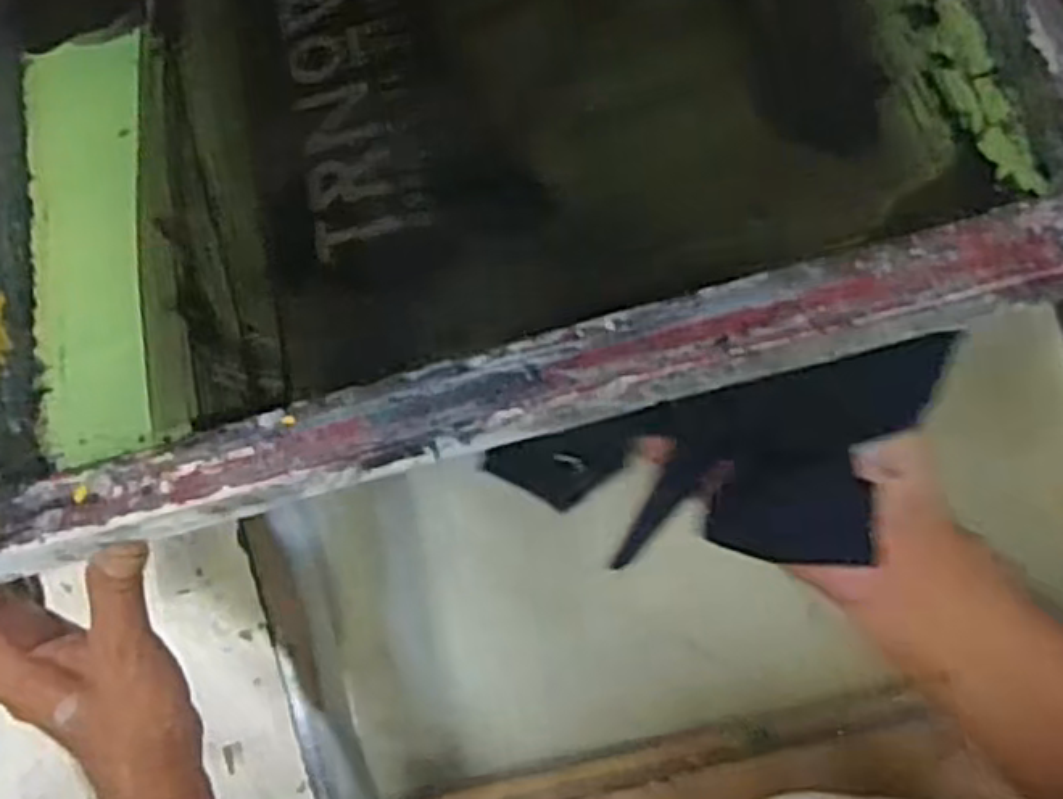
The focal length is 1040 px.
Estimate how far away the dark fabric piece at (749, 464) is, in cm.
44.8
